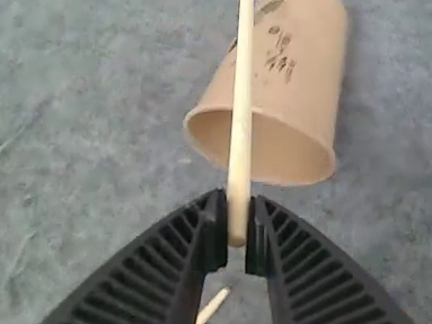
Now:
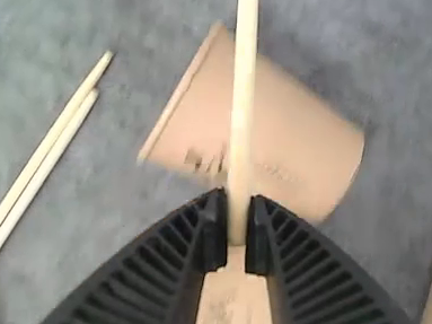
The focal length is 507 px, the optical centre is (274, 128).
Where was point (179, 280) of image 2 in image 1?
on the gripper
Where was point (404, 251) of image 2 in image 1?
out of view
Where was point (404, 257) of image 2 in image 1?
out of view
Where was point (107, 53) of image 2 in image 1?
[224, 281]
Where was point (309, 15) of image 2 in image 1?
[424, 265]
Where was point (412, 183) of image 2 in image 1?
out of view
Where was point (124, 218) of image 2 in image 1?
out of view
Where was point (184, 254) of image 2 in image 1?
on the gripper
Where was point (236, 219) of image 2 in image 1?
moved
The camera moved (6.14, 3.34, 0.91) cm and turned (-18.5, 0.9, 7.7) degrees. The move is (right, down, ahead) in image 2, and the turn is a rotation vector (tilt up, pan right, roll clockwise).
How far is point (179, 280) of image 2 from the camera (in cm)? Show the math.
Same point in image 1: it moves with the camera, so can't triangulate
Estimated depth ≈ 9.9 cm
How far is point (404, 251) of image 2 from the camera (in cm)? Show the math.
Same point in image 1: out of view, so can't triangulate
Estimated depth ≈ 28.4 cm
